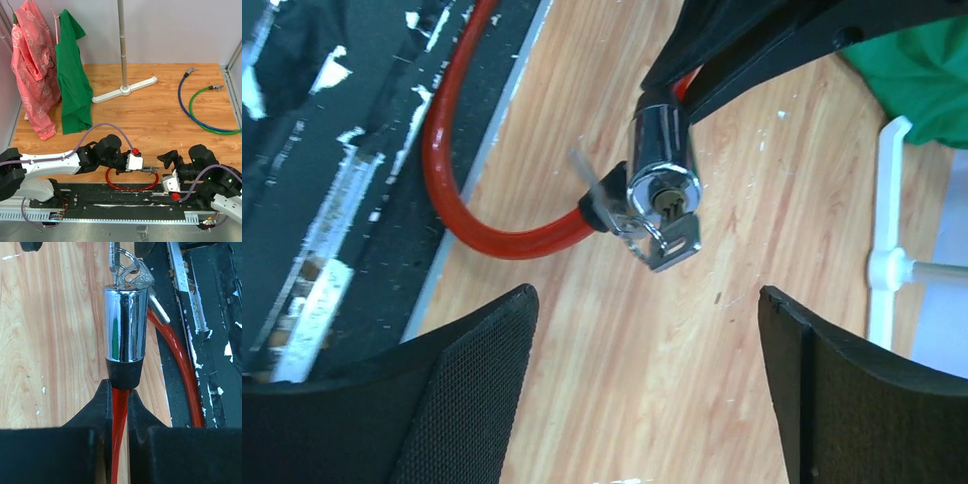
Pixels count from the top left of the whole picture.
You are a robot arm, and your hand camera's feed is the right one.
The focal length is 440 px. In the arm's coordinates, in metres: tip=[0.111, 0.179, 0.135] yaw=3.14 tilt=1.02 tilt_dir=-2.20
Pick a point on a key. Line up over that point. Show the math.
Key: pixel (674, 245)
Going straight down, the gripper lands at: (503, 258)
Offset right in the image ≈ -0.006 m (measured parallel to the ground, though from here the point appears right of the landing spot)
Offset up in the image ≈ 0.020 m
Image right, in the arm's axes = (cos(yaw), sin(yaw)) = (cos(3.14), sin(3.14)) = (-1.000, 0.002)
Image up, in the arm's axes = (-sin(yaw), cos(yaw)) = (-0.002, -1.000)
Move = offset right × image right + offset up × image up = -0.006 × (-1.000, 0.002) + 0.020 × (-0.002, -1.000) = (0.006, -0.020) m
Goal = tip + move = (0.111, 0.179) + (0.006, -0.020) = (0.117, 0.159) m
Length of the move = √(0.006² + (-0.020)²) = 0.021 m
Lined up before moving (within 0.02 m)? 0.021 ≥ 0.02, so no
